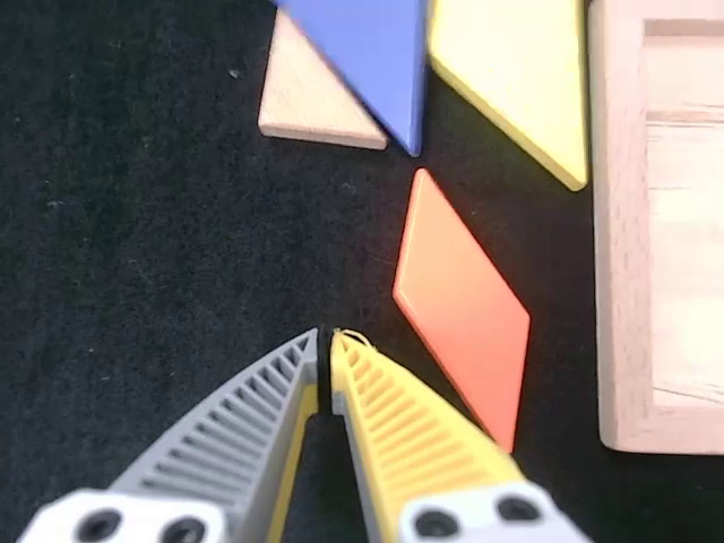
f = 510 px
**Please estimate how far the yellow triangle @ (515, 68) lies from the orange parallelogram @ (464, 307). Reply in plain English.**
Measured in 3D, the distance from the yellow triangle @ (515, 68) to the orange parallelogram @ (464, 307) is 6.8 centimeters.

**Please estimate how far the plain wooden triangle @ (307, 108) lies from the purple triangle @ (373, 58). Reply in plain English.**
Measured in 3D, the distance from the plain wooden triangle @ (307, 108) to the purple triangle @ (373, 58) is 2.2 centimeters.

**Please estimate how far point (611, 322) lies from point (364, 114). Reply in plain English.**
Measured in 3D, the distance from point (611, 322) to point (364, 114) is 8.4 centimeters.

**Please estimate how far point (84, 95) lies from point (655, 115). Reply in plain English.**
Measured in 3D, the distance from point (84, 95) to point (655, 115) is 16.0 centimeters.

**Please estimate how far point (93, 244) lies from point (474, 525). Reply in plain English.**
Measured in 3D, the distance from point (93, 244) to point (474, 525) is 12.2 centimeters.

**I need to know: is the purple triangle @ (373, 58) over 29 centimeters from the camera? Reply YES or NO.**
NO

